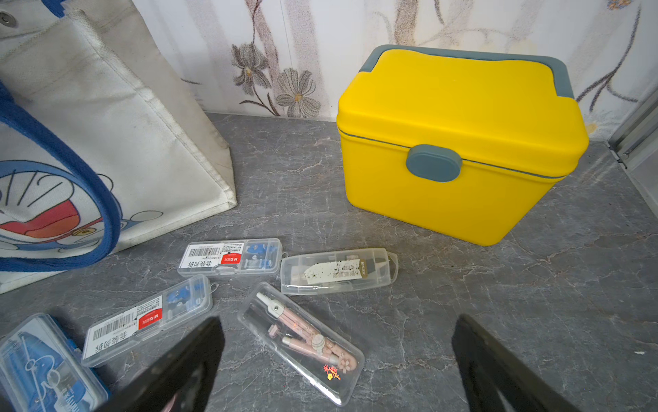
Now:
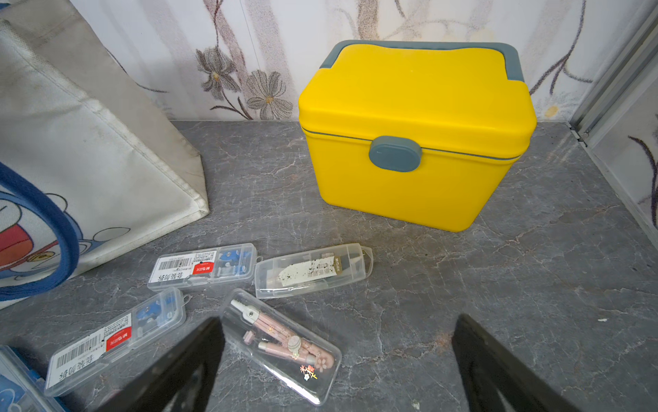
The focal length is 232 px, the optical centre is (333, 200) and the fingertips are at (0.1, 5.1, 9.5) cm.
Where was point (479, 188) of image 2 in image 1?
[517, 204]
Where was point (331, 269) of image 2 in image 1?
[356, 272]
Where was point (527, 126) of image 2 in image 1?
[577, 145]
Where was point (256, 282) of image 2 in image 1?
[281, 277]
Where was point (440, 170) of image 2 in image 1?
[480, 183]
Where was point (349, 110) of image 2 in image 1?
[390, 116]
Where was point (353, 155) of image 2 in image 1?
[390, 161]
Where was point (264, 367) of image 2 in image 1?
[287, 362]
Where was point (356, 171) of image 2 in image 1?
[390, 177]
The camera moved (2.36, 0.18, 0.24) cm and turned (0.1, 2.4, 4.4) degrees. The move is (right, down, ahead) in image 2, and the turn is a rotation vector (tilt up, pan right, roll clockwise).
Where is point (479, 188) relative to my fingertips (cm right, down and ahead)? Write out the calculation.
Same point in image 1: (517, 204)
Lens distortion: small
Corrected for the turn = (517, 204) rotated by (-0.1, -2.4, -4.4) degrees = (501, 191)
Shift in x = 501 - 479 = 22 px
Pixels from centre = 501 - 333 = 168 px
Depth = (focal length · move right - pixels from centre · move ahead) / shift = (232 · 2.36 - 168 · 0.24) / 22 = (547.52 - 40.32) / 22 = 507.2 / 22 = 23.1 cm
Right of the camera = (x - centre x) · depth / focal length = (479 - 333) · 23.1 / 232 = 14.5 cm
Down from the camera = (y - centre y) · depth / focal length = (188 - 200) · 23.1 / 232 = -1.2 cm
From the fingertips = (right, down, depth) - fingertips = (14.5, -1.2, 23.1) - (0.1, 5.1, 9.5) = (14.4, -6.3, 13.6) cm
Between the fingers? no
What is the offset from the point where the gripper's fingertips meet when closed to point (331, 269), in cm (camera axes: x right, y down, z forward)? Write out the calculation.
Same point in image 1: (356, 272)
Lens distortion: small
Corrected for the turn = (356, 272) rotated by (-0.1, -2.4, -4.4) degrees = (352, 271)
Shift in x = 352 - 331 = 21 px
Pixels from centre = 352 - 333 = 19 px
Depth = (focal length · move right - pixels from centre · move ahead) / shift = (232 · 2.36 - 19 · 0.24) / 21 = (547.52 - 4.56) / 21 = 542.96 / 21 = 25.9 cm
Right of the camera ≈ -0.2 cm
Down from the camera ≈ 7.2 cm
From the fingertips = (right, down, depth) - fingertips = (-0.2, 7.2, 25.9) - (0.1, 5.1, 9.5) = (-0.3, 2.1, 16.4) cm
Between the fingers? no
